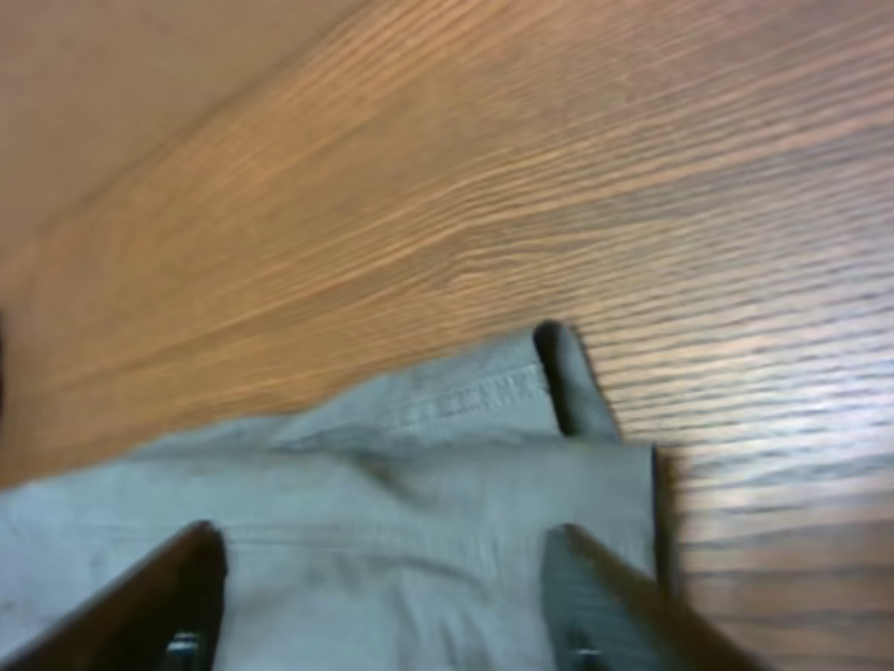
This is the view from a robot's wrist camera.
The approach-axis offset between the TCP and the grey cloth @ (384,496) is 0.117m.
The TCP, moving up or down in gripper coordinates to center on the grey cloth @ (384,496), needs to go 0.085m down.
